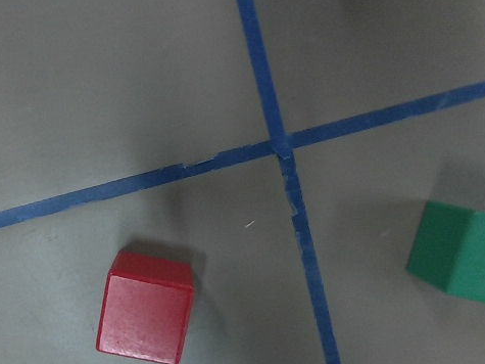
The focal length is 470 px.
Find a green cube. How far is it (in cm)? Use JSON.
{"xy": [455, 252], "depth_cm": 26.3}
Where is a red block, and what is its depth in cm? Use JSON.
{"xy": [149, 290], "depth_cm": 25.8}
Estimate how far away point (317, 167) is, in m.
0.298
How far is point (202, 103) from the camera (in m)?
0.290
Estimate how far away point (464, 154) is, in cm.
29.7
